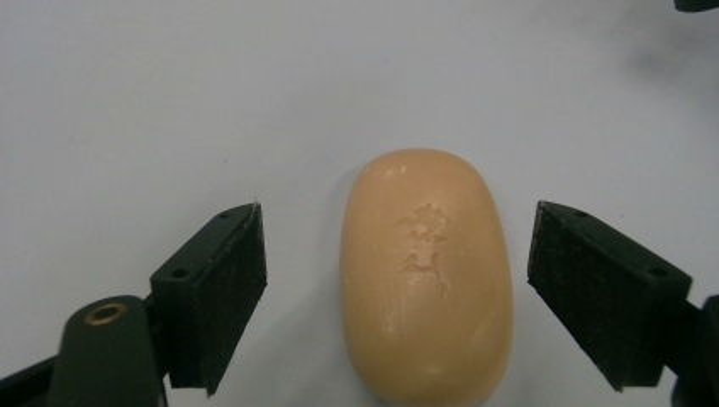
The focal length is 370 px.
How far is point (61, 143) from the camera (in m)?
0.180
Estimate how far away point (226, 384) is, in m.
0.129
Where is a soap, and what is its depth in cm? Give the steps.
Position in the image: (423, 258)
Edge pixels: (341, 278), (509, 278)
Apparent size = 509 - 341 = 168 px
Actual size ≈ 5.8 cm
Depth = focal length · actual size / apparent size = 370 · 5.8 / 168 = 12.8 cm
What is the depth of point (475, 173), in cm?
14.8
